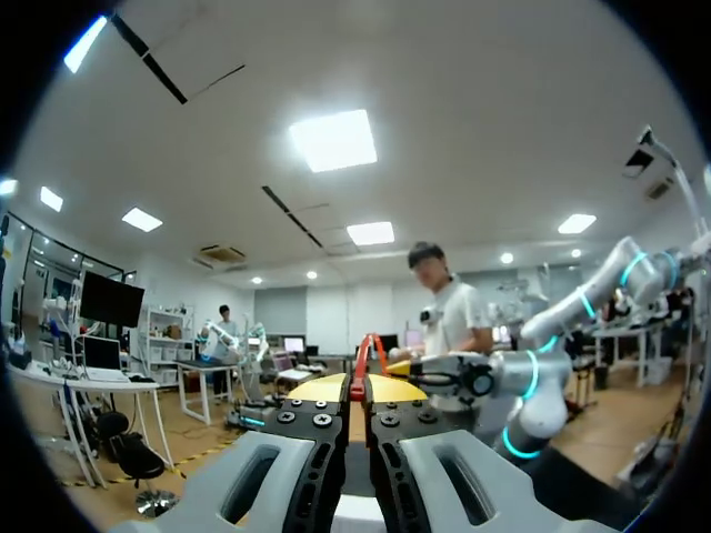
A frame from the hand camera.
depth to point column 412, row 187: 233.5 centimetres
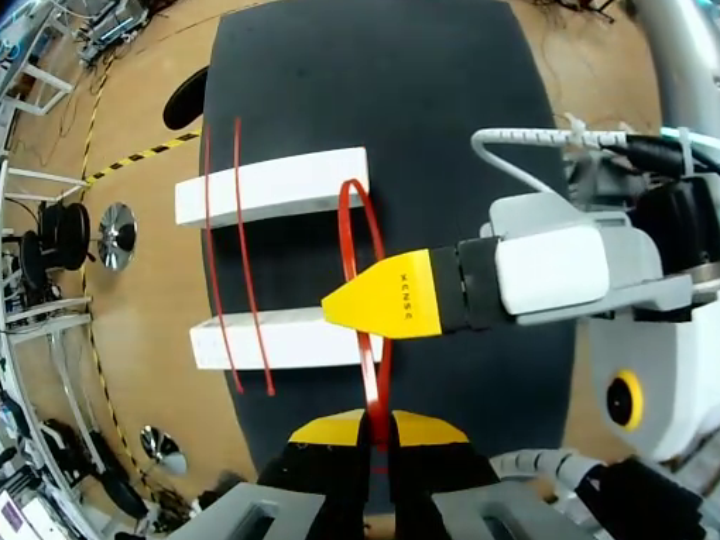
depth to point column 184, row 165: 125.1 centimetres
